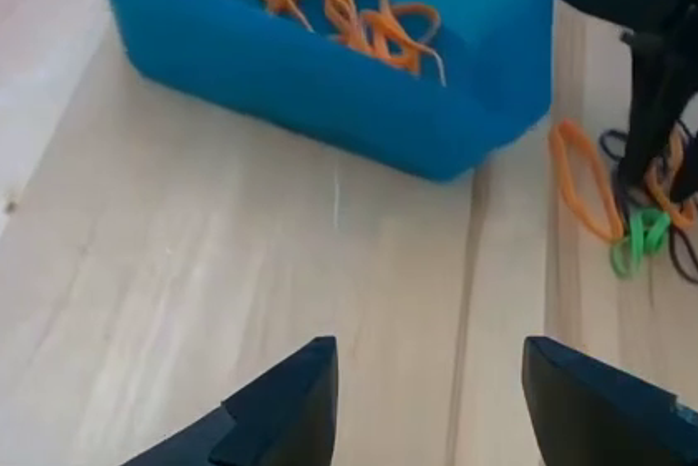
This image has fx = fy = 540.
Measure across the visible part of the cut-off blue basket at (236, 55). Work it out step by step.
Physical span ≈ 17.5 cm
Opposite edges: (145, 76), (551, 76)
Span in the image = 551 - 145 = 406 px
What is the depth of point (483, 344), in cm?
25.3
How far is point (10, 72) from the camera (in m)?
0.216
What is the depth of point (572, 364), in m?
0.091
